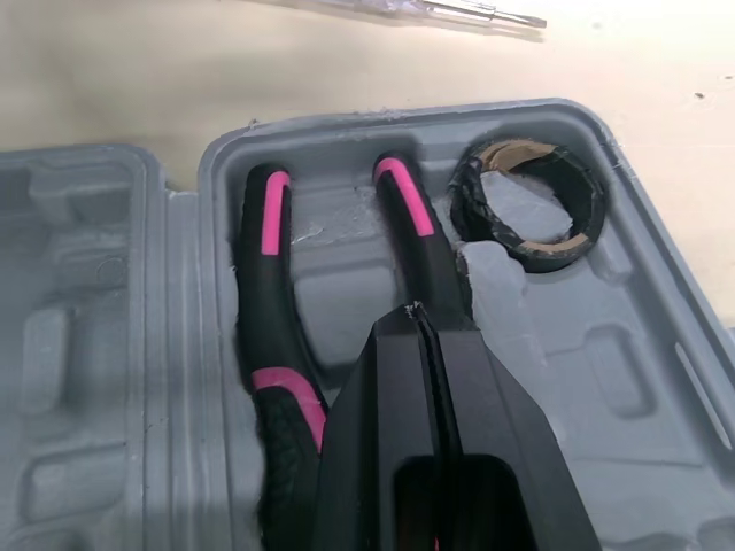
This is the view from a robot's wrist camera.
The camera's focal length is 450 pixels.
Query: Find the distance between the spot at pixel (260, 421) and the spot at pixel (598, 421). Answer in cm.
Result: 8.3 centimeters
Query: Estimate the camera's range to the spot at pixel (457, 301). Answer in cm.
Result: 10.7 centimeters
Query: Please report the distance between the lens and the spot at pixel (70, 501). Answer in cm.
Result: 9.9 centimeters
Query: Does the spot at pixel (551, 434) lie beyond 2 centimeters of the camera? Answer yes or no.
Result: yes
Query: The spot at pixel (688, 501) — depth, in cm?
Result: 10.3 centimeters
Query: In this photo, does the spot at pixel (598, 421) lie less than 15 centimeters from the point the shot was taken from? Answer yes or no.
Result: yes
